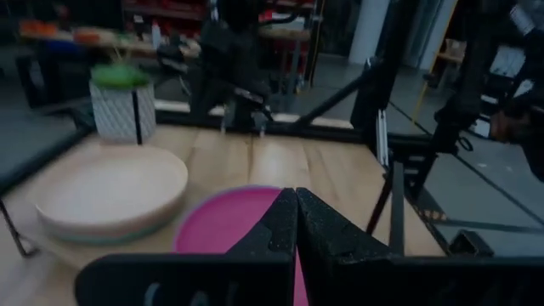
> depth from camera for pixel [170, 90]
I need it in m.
3.497
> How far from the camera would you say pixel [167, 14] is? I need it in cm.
327.0
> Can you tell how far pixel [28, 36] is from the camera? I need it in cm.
270.2
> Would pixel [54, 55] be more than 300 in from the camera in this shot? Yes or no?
no
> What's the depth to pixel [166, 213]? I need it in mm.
384
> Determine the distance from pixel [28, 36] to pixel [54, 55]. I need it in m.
0.249
